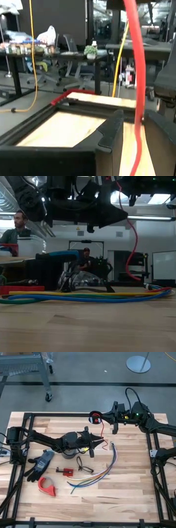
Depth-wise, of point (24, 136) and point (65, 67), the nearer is point (24, 136).
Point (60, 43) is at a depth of 338 centimeters.
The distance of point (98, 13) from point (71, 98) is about 312 centimeters.
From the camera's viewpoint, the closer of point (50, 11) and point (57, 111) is point (57, 111).
